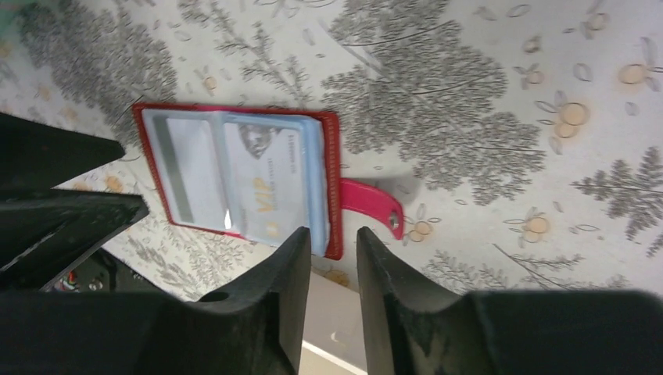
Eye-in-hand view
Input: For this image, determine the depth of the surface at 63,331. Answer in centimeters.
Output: 3.2
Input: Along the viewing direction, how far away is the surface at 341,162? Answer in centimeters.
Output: 20.7
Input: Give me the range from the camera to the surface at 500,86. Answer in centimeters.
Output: 15.8
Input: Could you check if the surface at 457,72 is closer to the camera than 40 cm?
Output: yes
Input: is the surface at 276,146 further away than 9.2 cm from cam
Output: yes
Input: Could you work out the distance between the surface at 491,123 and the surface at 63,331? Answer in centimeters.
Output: 17.6
